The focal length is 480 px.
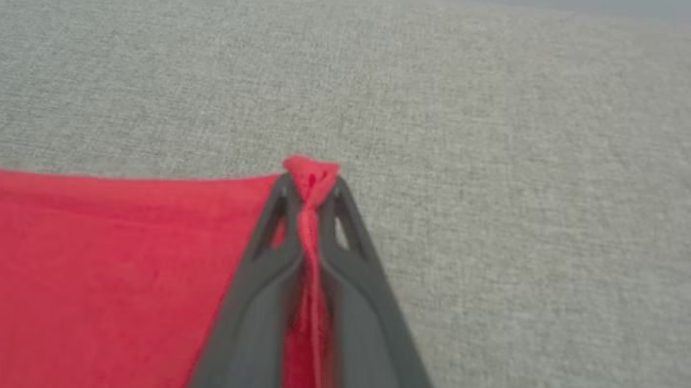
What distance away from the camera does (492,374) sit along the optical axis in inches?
5.11

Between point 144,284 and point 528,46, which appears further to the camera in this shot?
point 528,46

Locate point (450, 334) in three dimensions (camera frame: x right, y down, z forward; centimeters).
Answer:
(2.8, 3.8, 13.4)

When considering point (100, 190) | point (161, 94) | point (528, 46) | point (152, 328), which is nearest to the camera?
point (152, 328)

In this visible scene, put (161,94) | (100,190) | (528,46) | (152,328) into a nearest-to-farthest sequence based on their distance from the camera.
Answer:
(152,328), (100,190), (161,94), (528,46)

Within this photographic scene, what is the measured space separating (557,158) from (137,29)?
7.06 inches

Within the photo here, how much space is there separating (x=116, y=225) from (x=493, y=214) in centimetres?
11.9

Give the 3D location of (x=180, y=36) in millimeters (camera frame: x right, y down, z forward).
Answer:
(-72, -69, 200)

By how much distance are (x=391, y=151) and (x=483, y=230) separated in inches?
1.59

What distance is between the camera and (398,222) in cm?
15.2

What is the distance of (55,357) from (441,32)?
191 mm

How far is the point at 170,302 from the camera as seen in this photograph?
13.4cm

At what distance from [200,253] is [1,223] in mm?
65

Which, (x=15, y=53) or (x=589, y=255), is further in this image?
(x=15, y=53)

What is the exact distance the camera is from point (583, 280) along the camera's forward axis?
0.146 metres

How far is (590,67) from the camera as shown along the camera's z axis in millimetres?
204

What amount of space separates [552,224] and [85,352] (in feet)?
0.468

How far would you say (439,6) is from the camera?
0.230 m

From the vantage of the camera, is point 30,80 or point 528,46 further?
point 528,46

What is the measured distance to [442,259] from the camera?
14.7cm

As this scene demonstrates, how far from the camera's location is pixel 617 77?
0.663 ft

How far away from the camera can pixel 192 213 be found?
149 mm

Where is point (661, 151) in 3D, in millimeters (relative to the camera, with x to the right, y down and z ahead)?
(114, -16, 178)
